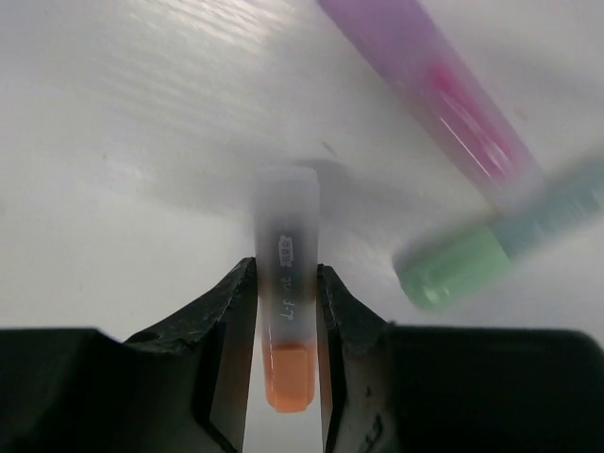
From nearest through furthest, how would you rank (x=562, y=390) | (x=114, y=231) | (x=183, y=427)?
(x=562, y=390) → (x=183, y=427) → (x=114, y=231)

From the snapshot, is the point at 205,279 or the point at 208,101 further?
the point at 205,279

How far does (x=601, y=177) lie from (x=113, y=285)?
235mm

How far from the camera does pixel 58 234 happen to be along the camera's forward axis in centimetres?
17.6

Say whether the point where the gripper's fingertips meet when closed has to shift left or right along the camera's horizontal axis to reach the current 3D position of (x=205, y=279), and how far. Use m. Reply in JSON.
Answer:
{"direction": "left", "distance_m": 0.042}

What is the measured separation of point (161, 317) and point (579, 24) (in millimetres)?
225

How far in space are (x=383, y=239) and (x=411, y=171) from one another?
34 mm

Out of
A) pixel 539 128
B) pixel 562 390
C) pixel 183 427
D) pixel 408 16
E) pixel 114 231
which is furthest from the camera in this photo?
pixel 114 231

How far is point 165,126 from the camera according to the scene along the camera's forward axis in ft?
0.51

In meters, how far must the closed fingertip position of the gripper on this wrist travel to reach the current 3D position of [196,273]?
0.06

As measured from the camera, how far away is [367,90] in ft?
0.49

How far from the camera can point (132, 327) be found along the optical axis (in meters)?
0.20

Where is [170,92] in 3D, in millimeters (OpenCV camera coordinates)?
(-53, -55, 149)

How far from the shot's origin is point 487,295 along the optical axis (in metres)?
0.19

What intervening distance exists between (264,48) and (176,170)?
2.48 inches

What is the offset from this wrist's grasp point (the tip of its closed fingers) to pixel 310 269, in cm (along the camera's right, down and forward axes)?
(1.0, -0.1, 0.2)

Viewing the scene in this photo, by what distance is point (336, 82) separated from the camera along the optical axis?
0.483 ft

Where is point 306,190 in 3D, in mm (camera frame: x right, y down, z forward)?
(2, -15, 141)

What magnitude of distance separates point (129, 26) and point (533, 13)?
15.2 cm

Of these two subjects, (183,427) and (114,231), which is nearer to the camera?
(183,427)

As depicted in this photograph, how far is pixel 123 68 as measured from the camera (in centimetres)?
14.5

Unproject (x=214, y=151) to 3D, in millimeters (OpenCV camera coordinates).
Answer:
(-37, -34, 159)

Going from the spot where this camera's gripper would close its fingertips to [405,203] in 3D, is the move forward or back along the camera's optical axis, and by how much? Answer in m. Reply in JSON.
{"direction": "forward", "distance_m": 0.019}

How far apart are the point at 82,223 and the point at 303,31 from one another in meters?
0.13

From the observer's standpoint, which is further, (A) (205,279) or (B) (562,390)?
(A) (205,279)

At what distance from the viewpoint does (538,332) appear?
3.4 centimetres

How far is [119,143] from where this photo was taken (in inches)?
6.20
